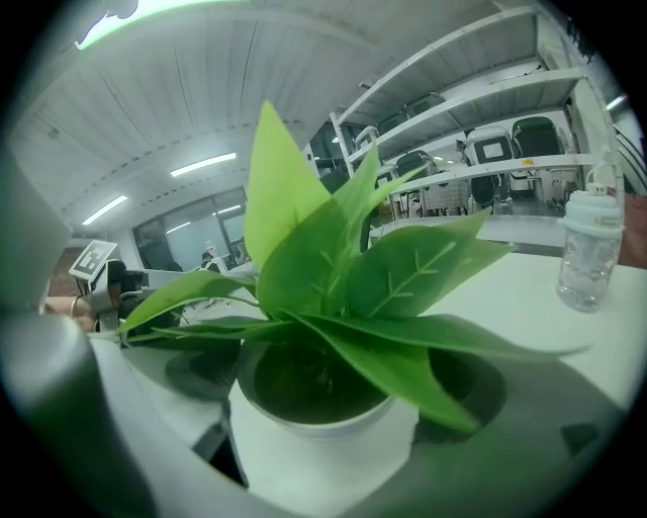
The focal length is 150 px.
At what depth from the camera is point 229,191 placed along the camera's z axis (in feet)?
12.089

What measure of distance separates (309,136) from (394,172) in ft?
7.809

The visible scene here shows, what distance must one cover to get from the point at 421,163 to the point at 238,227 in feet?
14.054

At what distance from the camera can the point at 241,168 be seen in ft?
10.927

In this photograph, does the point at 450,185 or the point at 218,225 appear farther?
the point at 218,225

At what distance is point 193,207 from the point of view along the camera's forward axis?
3.281m

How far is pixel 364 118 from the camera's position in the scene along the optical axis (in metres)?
1.220

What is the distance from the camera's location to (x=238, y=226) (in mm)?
3883

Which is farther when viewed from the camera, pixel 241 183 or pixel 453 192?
pixel 241 183

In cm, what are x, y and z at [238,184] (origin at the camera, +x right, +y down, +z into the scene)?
(-229.5, -195.6, 361.2)

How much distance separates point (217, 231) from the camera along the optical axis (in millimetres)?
3643

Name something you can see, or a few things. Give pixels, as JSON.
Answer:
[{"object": "white pot", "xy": [317, 445]}]

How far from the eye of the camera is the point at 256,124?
1991mm

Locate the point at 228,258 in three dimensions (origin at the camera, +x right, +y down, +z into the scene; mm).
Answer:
(-2574, 52, 3814)

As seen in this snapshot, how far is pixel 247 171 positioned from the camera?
12.018 feet

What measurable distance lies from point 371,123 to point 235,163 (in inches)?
124.23

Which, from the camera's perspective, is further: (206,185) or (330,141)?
(330,141)

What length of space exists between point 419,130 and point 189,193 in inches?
188.77
